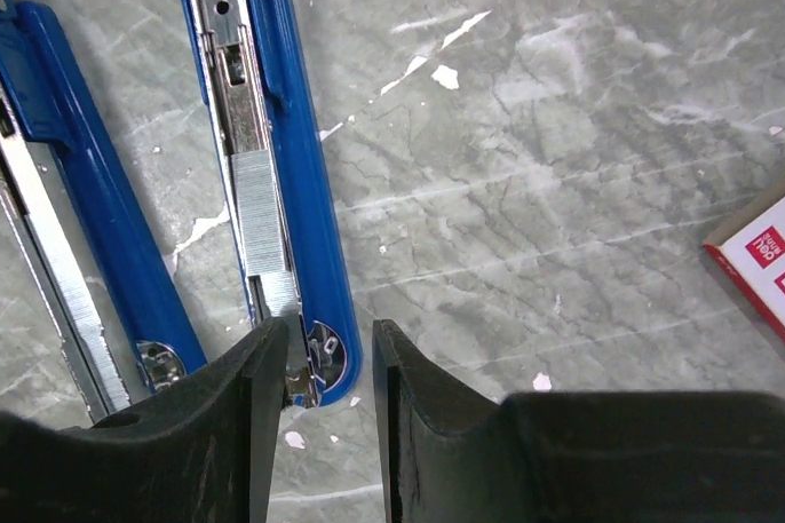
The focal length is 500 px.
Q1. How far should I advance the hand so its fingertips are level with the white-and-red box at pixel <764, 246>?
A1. roughly 2.3 cm

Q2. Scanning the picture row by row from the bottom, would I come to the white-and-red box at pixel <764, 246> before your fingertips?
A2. no

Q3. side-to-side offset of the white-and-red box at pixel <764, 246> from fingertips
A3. 13.6 cm right

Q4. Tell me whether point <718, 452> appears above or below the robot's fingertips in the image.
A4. below

